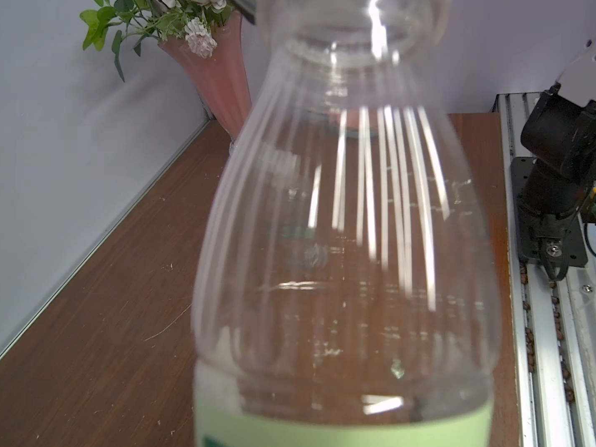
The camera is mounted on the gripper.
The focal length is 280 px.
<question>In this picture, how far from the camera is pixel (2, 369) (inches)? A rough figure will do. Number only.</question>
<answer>17</answer>
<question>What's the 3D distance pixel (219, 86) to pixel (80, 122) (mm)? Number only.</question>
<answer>261</answer>
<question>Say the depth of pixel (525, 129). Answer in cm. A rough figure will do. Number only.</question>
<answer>32</answer>
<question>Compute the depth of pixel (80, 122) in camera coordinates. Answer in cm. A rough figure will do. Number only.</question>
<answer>56</answer>
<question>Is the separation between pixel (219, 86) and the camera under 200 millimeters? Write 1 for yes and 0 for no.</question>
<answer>0</answer>
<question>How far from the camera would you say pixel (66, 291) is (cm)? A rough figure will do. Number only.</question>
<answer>52</answer>
